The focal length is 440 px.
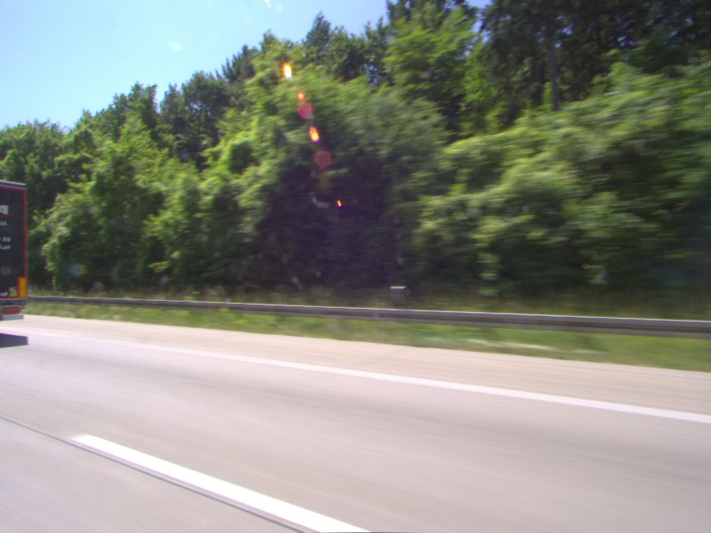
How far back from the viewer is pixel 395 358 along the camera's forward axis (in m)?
8.49

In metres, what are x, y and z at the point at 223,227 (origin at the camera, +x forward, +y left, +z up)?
(18.66, 5.61, 1.61)

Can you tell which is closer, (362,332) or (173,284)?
(362,332)

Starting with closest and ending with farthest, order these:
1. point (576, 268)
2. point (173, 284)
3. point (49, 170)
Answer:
1. point (576, 268)
2. point (173, 284)
3. point (49, 170)

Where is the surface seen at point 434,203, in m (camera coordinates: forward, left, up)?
(13.92, -2.52, 1.92)

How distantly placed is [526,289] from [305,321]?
6.58 meters

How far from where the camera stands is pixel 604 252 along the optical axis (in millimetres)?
11483

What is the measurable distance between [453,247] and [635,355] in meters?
6.73

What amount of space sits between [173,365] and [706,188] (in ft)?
40.6

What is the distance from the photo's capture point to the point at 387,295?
14772mm

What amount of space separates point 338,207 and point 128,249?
13.8 metres

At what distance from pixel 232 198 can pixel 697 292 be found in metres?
16.6

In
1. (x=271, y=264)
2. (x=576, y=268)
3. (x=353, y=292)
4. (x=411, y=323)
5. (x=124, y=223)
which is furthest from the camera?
(x=124, y=223)

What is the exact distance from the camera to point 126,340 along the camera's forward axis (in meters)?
11.1

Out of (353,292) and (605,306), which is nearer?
(605,306)

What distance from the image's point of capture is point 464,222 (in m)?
14.3

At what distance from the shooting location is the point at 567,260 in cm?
1230

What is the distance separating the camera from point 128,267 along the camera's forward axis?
23.1 m

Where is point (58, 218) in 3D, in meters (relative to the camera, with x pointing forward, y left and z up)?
(26.25, 17.61, 2.72)

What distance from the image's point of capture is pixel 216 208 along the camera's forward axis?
64.4 ft

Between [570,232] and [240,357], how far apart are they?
9318 millimetres

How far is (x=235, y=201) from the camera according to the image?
18826 mm

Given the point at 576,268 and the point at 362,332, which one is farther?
the point at 576,268
